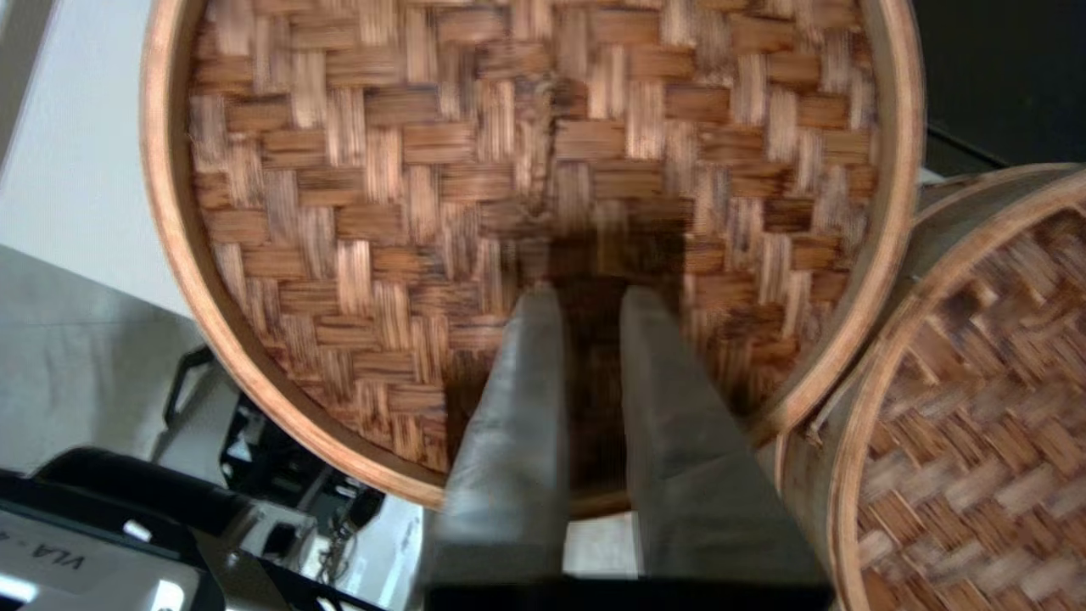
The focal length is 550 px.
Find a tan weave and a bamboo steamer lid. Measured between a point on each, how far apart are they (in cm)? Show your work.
Tan weave: pixel (971, 531), depth ≈ 22.9 cm
Bamboo steamer lid: pixel (420, 155), depth ≈ 18.9 cm
Gap across the image ≈ 26.4 cm
Depth gap = 22.9 - 18.9 = 4.0 cm
Straight-line distance = √(gap across the image² + depth gap²) = √(26.4² + 4.0²) = 26.7 cm
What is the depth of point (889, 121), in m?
0.197
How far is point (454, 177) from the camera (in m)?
0.190
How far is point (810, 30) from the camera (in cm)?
19.2
